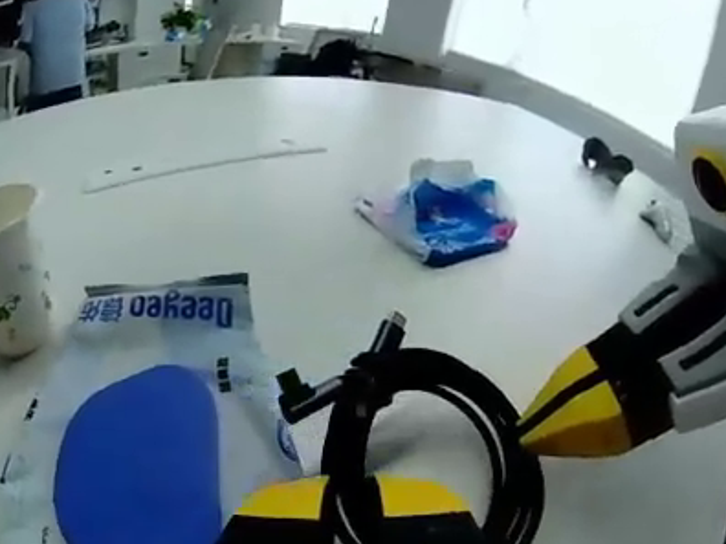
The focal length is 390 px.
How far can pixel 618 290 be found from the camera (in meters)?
0.36

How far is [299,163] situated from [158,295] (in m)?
0.28

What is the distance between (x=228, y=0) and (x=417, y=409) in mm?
6014

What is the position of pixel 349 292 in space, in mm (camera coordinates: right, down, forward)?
(-9, 13, 257)

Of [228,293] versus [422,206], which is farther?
[422,206]

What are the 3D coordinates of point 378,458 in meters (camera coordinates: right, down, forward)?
(0.008, 0.085, 0.162)

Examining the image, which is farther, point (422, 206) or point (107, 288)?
point (422, 206)

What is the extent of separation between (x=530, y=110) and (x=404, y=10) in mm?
1334

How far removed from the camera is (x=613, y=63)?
1.68 metres

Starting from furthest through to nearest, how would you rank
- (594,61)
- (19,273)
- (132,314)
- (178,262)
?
(594,61)
(178,262)
(132,314)
(19,273)

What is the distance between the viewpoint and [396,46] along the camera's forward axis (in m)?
2.73

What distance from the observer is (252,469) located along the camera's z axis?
14.4 cm

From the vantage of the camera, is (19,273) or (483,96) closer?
(19,273)

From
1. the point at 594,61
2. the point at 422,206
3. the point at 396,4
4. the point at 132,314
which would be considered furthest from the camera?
the point at 396,4

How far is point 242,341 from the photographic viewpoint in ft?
0.64

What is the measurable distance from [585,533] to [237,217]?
1.077 ft

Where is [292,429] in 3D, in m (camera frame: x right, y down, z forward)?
(-0.032, 0.072, 0.166)

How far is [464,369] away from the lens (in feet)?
0.56

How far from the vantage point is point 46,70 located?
149.4 cm

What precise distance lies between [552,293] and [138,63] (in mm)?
3085

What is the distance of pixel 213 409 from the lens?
0.511ft

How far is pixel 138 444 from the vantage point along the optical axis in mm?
127

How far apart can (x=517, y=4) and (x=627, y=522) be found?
110.24 inches
